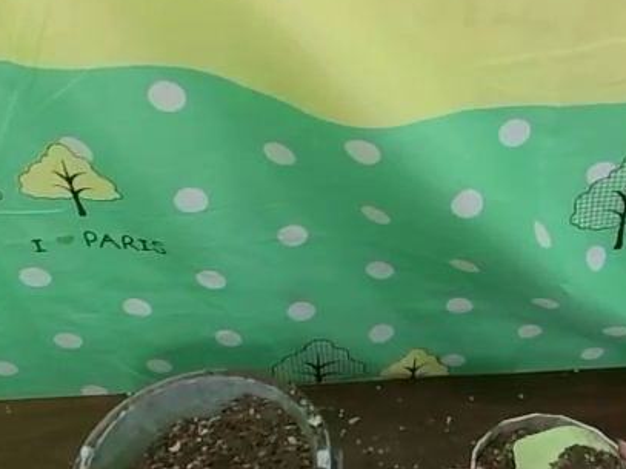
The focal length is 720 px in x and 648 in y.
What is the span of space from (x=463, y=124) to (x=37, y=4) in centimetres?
30.8

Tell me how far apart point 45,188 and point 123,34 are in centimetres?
17.8

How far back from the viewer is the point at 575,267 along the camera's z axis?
628mm

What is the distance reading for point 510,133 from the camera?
21.98 inches

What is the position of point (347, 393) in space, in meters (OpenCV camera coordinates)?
(0.040, 0.199, 0.809)

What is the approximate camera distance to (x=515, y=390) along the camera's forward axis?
782mm

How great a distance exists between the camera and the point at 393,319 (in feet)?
2.406

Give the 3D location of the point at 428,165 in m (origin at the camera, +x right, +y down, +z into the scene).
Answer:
(0.093, -0.061, 0.570)

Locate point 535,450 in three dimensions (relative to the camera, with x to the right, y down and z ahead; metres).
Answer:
(0.179, 0.193, 0.559)

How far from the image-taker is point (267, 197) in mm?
616

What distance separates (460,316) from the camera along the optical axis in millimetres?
721

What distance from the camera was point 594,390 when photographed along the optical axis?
778mm

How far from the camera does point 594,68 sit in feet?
1.710

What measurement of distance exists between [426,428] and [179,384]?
0.893ft

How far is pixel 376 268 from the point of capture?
67.5 cm
